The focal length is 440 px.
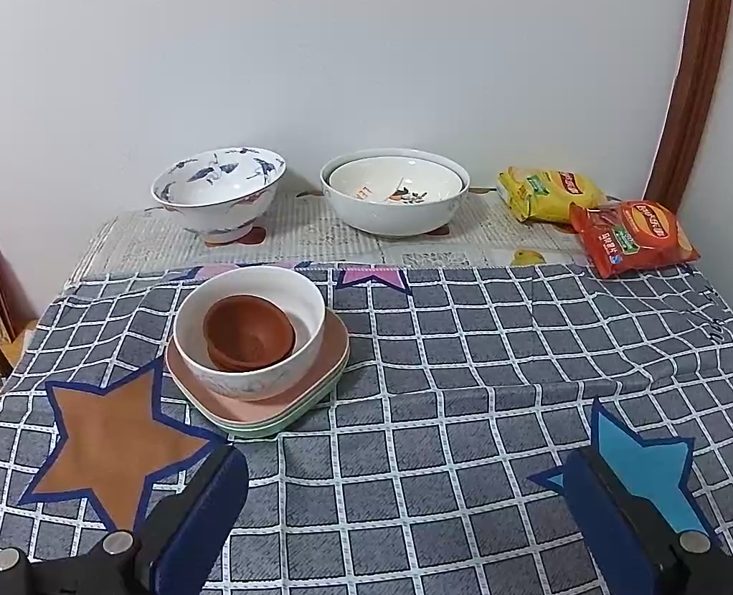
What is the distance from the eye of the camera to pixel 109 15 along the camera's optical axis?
1.509 ft

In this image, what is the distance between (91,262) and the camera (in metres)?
0.531

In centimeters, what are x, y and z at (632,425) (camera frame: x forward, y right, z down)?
(33.0, 23.6, 11.2)

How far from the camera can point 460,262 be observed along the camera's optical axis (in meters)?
0.513

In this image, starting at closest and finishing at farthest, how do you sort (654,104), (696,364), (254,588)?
(254,588) < (696,364) < (654,104)

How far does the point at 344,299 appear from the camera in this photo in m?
0.461

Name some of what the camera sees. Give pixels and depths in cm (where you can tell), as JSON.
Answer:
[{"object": "yellow snack bag", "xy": [546, 191], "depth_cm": 59.1}, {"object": "pink plate", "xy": [327, 368], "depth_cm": 33.8}, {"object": "red snack bag", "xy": [631, 237], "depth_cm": 49.9}, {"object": "blue-patterned bowl", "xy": [217, 188], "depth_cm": 61.1}, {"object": "large white bowl", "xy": [393, 193]}, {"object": "brown bowl", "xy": [247, 330], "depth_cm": 35.7}]

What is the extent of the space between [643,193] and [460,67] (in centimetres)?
45.9

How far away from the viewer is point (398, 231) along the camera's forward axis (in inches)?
20.91

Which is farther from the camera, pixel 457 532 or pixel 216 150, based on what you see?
pixel 216 150

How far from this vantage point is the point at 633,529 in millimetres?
67

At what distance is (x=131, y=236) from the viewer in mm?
576

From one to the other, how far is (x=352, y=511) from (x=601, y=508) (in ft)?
0.776

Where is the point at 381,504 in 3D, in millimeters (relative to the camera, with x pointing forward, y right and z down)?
(287, 9, 145)

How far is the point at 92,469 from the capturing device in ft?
0.956

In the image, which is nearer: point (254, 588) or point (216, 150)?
point (254, 588)

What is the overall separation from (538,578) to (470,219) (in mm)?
484

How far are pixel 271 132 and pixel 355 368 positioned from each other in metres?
0.406
